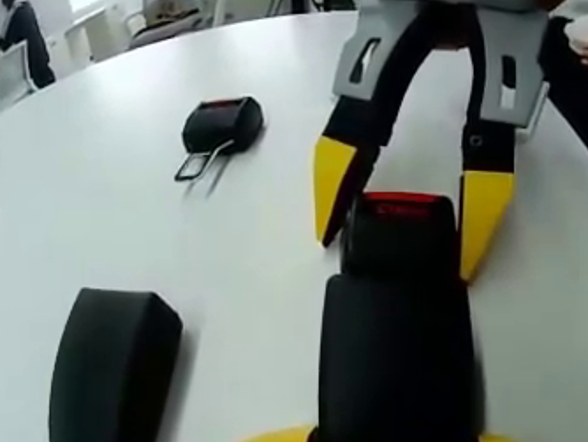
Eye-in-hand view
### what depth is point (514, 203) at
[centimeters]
around 18.4 cm

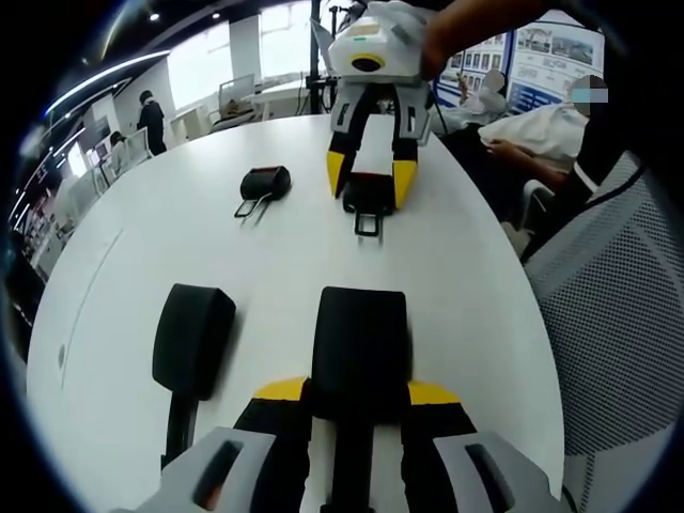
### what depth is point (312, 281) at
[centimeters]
around 17.0 cm

